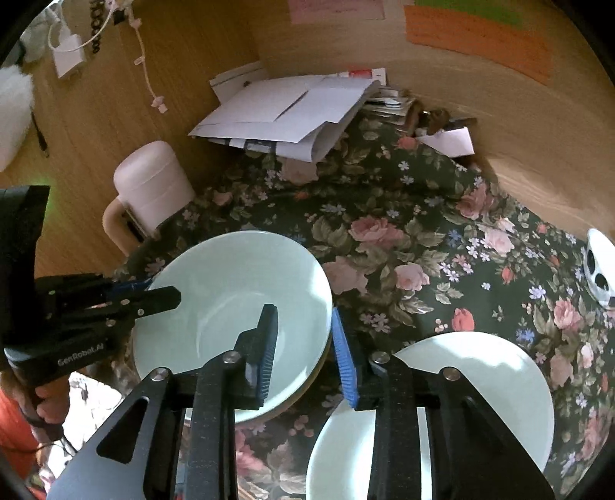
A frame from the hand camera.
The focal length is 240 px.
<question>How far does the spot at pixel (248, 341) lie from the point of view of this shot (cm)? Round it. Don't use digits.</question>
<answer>nine centimetres</answer>
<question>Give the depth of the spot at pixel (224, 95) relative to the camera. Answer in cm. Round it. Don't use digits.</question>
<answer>twenty-nine centimetres</answer>
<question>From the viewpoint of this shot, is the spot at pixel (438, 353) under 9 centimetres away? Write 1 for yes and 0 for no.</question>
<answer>0</answer>
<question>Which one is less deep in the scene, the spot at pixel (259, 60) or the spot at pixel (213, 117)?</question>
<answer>the spot at pixel (213, 117)</answer>
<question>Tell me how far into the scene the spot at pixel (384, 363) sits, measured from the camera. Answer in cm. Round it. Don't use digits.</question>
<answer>seven centimetres</answer>
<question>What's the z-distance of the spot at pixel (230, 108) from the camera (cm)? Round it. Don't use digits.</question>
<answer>twenty-six centimetres</answer>
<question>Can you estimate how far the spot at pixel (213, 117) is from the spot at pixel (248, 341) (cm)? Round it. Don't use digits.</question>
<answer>thirty centimetres</answer>
